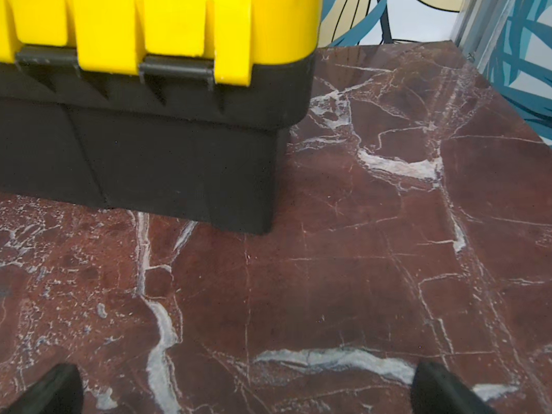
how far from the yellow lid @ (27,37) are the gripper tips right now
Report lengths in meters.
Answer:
0.140 meters
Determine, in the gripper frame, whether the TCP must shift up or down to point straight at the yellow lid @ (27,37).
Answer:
up
